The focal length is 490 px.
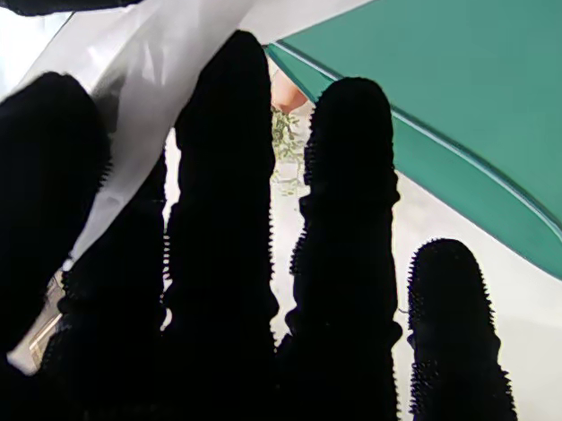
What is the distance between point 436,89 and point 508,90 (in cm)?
3.0

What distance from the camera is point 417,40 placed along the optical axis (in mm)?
272

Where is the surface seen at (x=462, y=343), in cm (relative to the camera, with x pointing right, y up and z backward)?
(4.5, -3.4, -13.8)

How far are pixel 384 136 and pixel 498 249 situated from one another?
0.54 metres

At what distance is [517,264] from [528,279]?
0.73 inches

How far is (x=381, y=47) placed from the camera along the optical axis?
0.28 metres

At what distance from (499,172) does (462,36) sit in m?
0.08

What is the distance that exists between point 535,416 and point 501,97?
17.14 inches

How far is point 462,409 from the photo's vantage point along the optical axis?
12.4 cm

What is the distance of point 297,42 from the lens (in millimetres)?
313

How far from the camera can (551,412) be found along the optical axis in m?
0.56

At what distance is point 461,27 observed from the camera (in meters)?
0.27

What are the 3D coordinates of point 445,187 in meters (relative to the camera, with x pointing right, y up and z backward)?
(0.122, 0.019, -0.405)

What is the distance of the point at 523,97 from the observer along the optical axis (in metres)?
0.24

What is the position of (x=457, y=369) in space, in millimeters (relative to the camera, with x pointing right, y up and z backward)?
(42, -39, -133)

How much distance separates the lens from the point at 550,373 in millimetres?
567

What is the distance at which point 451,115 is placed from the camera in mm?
246
